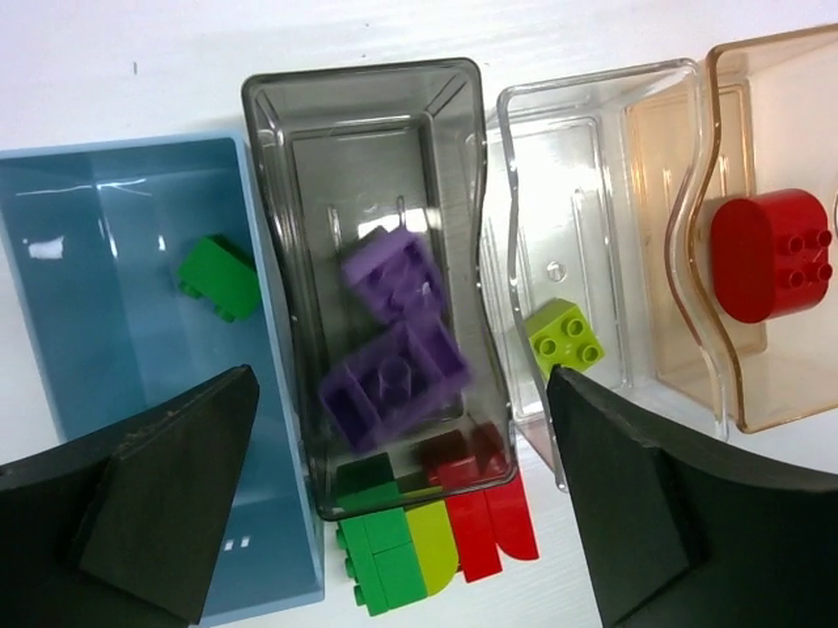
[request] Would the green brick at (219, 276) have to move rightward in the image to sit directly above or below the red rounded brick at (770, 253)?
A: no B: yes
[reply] B: yes
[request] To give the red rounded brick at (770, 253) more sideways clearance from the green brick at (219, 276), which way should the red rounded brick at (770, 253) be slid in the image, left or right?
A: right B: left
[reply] A: right
